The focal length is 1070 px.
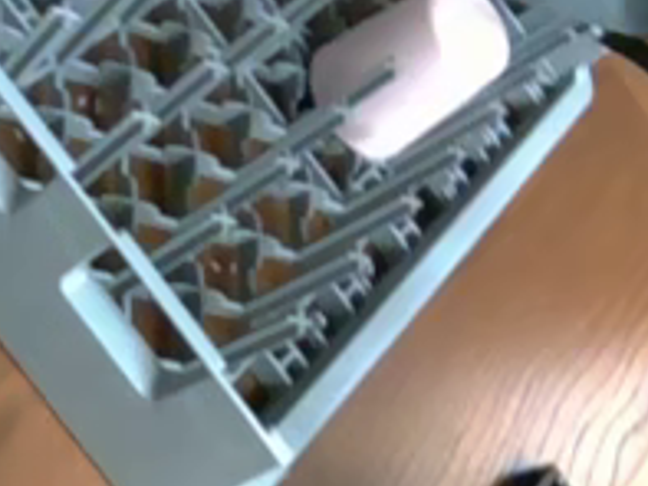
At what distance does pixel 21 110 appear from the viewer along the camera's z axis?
1.271ft

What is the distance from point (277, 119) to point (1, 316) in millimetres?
213

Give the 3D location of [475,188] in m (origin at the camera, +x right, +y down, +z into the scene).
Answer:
(0.084, -0.031, 0.673)

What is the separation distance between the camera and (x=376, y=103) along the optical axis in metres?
0.59

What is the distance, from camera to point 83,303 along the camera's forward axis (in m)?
0.42

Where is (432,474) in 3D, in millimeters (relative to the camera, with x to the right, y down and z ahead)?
(57, 128, 614)

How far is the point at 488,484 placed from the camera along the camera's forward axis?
64.3cm

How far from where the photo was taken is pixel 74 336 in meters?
0.43

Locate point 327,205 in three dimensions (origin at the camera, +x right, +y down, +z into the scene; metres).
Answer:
(-0.001, -0.020, 0.600)

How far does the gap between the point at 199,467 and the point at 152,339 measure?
0.06 m

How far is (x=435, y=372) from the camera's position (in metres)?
0.65

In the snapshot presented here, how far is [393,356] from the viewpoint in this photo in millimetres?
626

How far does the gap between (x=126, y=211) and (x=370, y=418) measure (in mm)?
184

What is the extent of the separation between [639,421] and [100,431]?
43.1cm

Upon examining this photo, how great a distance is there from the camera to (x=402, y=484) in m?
0.60

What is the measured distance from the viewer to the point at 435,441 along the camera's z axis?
2.053 ft

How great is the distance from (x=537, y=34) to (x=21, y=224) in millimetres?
432
